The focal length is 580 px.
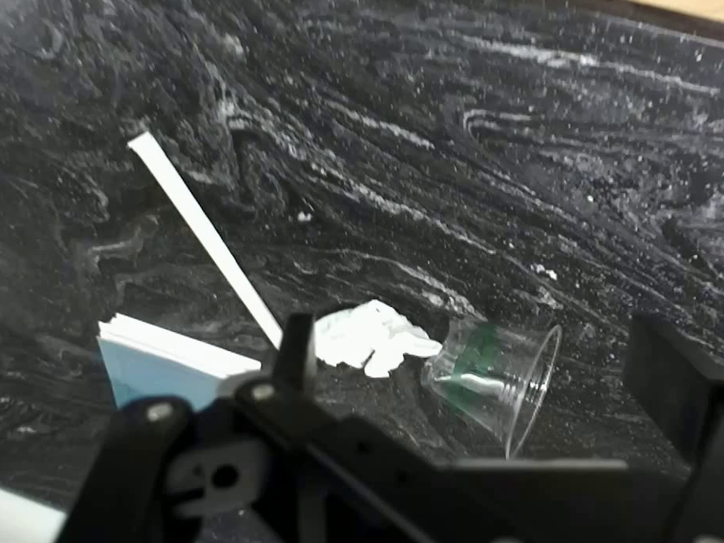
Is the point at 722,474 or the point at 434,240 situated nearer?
the point at 722,474

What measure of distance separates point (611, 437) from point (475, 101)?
30.4cm

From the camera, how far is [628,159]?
313mm

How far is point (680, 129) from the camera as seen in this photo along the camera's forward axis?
29.5 centimetres

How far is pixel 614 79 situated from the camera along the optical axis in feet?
0.949

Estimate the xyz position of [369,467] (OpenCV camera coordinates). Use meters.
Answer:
(0.001, 0.029, 0.087)

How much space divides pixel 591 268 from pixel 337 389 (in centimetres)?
25.7

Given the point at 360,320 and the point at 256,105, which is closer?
the point at 256,105

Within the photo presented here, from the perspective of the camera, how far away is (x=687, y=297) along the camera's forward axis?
0.359 metres

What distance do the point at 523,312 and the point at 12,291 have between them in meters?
0.492

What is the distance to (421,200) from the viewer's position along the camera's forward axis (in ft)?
1.206

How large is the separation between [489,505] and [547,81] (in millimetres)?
269

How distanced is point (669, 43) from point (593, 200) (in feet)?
0.299

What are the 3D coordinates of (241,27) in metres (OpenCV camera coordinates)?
(-0.069, -0.139, 0.329)

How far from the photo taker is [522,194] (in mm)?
345

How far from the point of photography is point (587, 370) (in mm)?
424

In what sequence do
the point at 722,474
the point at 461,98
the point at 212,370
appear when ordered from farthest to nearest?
the point at 212,370 → the point at 461,98 → the point at 722,474

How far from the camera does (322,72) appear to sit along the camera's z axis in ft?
1.090

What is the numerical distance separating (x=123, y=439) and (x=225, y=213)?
34.0 cm

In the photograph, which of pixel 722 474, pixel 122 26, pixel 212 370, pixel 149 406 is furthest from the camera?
pixel 212 370

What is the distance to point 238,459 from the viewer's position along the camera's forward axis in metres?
0.113

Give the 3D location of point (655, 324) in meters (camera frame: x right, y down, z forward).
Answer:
(0.076, 0.014, 0.149)

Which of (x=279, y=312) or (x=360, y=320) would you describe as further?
(x=279, y=312)
